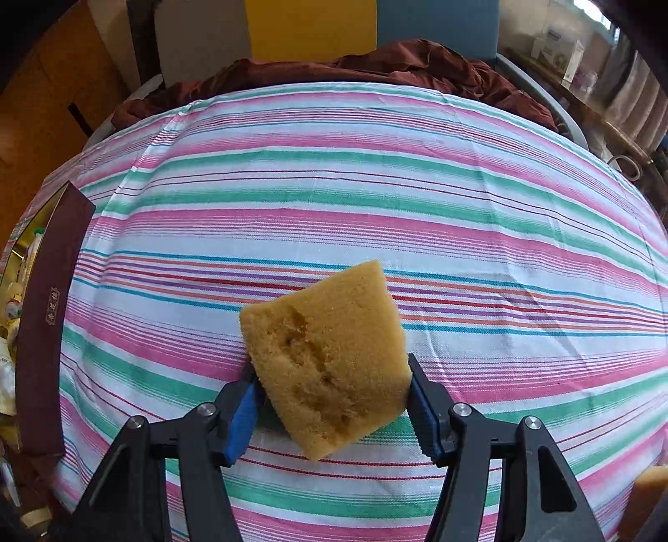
**Question:** Give your best guess for how wide the sponge located at (325, 347) is. Tell me briefly.
**Answer:** 57 millimeters or so.

**Question:** In three-dimensional space, how far apart are the sponge located at (325, 347) and the striped sheet located at (522, 258)? Tell me briefly.
**Answer:** About 147 millimeters.

**Question:** Which one is more in the foreground, the sponge located at (325, 347) or the striped sheet located at (522, 258)? Tell me briefly.
**Answer:** I'd say the sponge.

